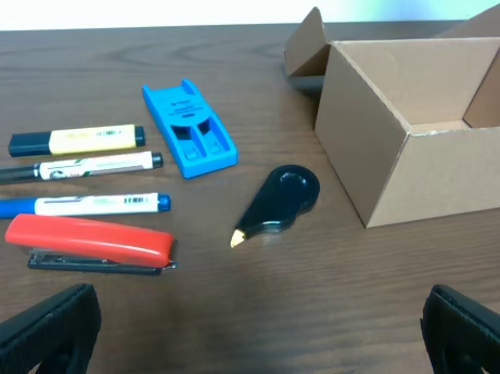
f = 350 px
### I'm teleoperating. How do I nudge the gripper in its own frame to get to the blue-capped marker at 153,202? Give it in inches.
left 3 inches; down 3 inches; forward 7 inches

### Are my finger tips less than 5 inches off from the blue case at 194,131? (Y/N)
N

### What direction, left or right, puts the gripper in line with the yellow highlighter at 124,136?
left

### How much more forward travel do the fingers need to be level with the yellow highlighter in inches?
roughly 10 inches

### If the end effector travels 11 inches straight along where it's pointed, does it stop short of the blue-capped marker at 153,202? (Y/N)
N

